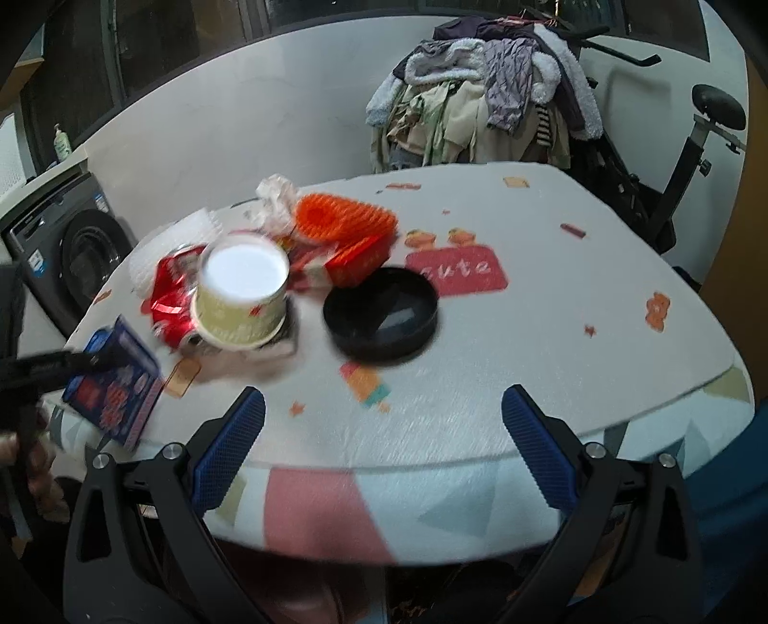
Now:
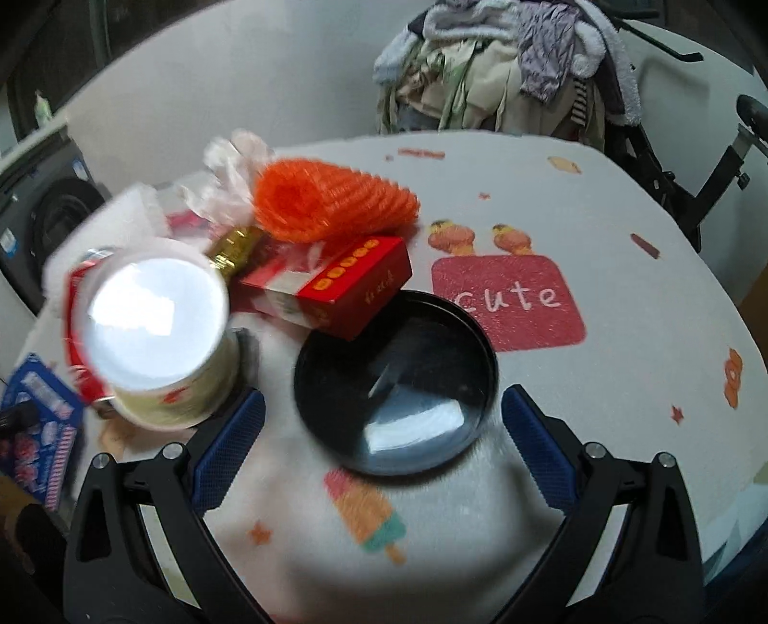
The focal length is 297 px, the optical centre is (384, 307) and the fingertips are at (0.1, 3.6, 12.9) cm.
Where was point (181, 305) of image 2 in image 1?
[261, 266]
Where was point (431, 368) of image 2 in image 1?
[401, 302]
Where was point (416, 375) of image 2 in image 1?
[394, 309]
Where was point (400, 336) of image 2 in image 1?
[384, 293]
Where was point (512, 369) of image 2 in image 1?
[453, 304]
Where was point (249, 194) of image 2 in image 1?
[288, 213]
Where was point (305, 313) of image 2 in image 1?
[328, 278]
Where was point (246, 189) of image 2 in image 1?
[286, 211]
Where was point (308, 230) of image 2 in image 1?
[329, 232]
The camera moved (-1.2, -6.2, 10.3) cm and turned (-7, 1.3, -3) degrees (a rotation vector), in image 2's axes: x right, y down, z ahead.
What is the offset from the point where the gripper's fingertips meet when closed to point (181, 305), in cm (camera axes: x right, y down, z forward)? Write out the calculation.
In image 1: (261, 266)
Lens distortion: too large to triangulate
Depth by eye: about 9.7 cm
Right of the camera: about -8.0 cm
Down from the camera: about -0.1 cm
From the fingertips = (right, down, depth) - fingertips = (-8.0, -0.1, 9.7) - (0.1, 3.6, 12.9) = (-8.1, -3.7, -3.2) cm
If I closed now, would that point be between the fingertips? no
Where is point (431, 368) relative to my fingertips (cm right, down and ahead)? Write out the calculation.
In image 1: (401, 302)
Lens distortion: small
With the camera's turn undone = (401, 302) rotated by (7, -1.3, 3) degrees = (396, 266)
Disparity in y = 266 - 368 = -102 px
Pixels from centre = 266 - 307 = -41 px
Depth = (focal length * move down - pixels from centre * move ahead) / disparity = (297 * (-6.2) - (-41) * 10.3) / (-102) = (-1841.4 - (-422.3)) / (-102) = -1419.1 / (-102) = 13.9 cm
Right of the camera = (x - centre x) * depth / focal length = (431 - 384) * 13.9 / 297 = 2.2 cm
Down from the camera = (y - centre y) * depth / focal length = (368 - 307) * 13.9 / 297 = 2.9 cm
From the fingertips = (right, down, depth) - fingertips = (2.2, 2.9, 13.9) - (0.1, 3.6, 12.9) = (2.1, -0.7, 1.0) cm
If I closed now, would that point be between the fingertips? maybe
